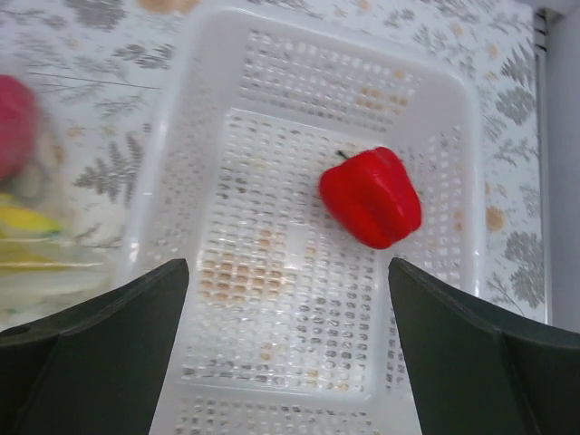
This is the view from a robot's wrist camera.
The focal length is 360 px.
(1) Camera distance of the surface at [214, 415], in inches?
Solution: about 12.1 inches
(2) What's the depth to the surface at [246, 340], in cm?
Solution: about 32.7 centimetres
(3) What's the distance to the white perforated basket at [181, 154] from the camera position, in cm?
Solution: about 28.4 centimetres
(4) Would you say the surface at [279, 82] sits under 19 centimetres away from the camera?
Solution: nope
